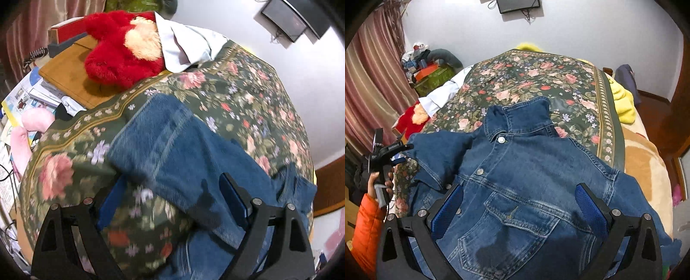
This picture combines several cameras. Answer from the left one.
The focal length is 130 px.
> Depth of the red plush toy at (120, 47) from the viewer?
20.4 cm.
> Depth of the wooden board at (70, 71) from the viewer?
23.5 cm.
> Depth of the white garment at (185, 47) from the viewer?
30.7 cm.
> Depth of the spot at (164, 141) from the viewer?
12.4 cm.
